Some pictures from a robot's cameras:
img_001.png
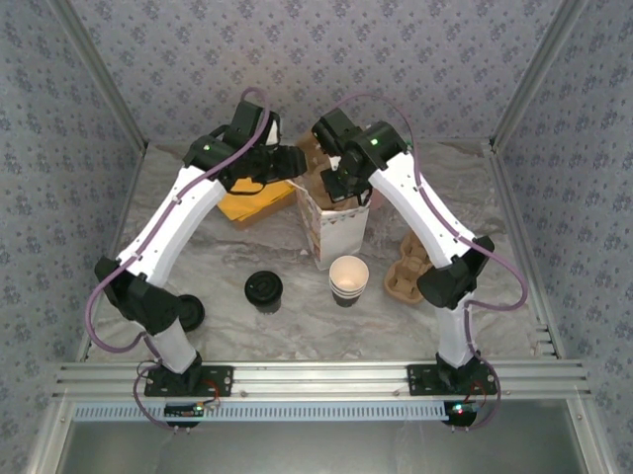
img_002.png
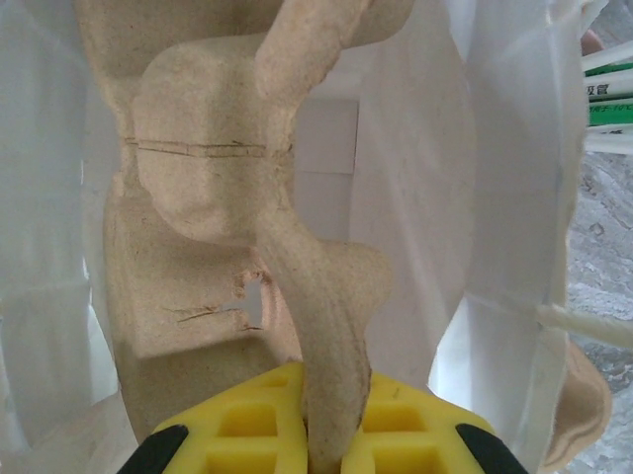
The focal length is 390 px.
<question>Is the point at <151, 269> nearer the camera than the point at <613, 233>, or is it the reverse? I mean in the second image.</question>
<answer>the point at <151, 269></answer>
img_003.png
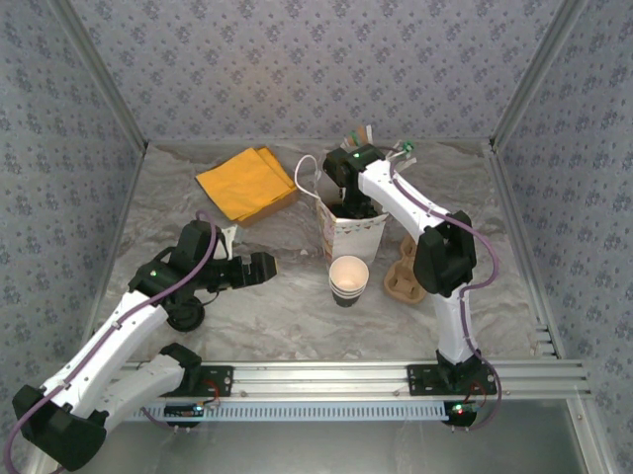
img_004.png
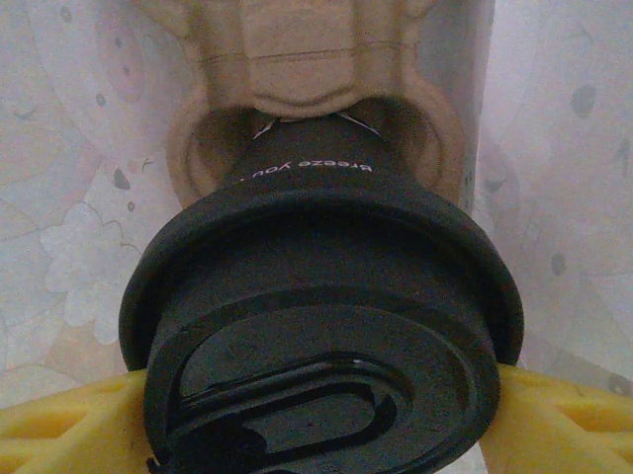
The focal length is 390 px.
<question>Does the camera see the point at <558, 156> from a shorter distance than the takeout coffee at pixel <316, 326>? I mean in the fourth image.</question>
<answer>no</answer>
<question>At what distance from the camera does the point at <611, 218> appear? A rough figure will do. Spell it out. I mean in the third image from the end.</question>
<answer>three hundred sixty-eight millimetres</answer>
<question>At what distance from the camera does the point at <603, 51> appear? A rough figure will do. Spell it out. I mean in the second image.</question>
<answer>two hundred thirty-six millimetres</answer>
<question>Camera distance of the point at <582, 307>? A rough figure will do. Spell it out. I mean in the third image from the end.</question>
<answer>three hundred sixty-nine millimetres</answer>
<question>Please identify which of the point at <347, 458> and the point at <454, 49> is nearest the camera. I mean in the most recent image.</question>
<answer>the point at <347, 458></answer>
